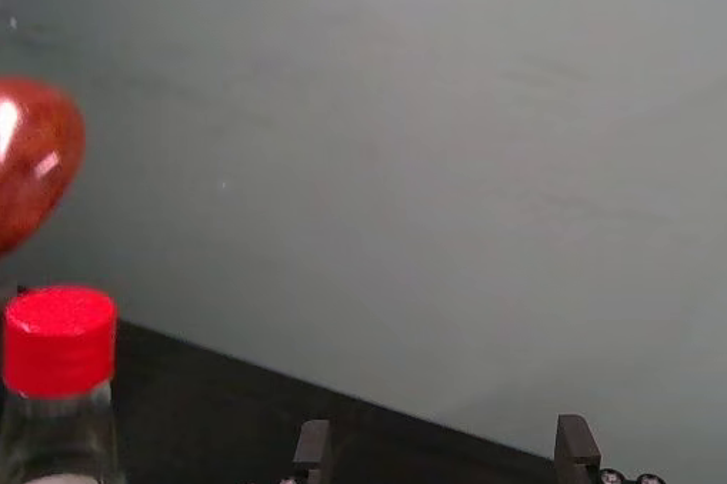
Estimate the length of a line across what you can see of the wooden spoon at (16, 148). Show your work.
Physical size ≈ 5.7 cm
Edges: (16, 77), (16, 244)
Apparent size = 244 − 77 = 167 px
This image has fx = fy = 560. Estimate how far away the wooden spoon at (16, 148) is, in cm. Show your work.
Distance from the camera = focal length × physical size / apparent size = 560 × 5.7 / 167 = 19.1 cm
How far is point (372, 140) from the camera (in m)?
0.689
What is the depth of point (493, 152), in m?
0.665
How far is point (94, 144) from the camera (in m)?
0.762
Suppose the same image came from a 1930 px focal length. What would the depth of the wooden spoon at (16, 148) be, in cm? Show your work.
Distance from the camera = focal length × physical size / apparent size = 1930 × 5.7 / 167 = 65.9 cm
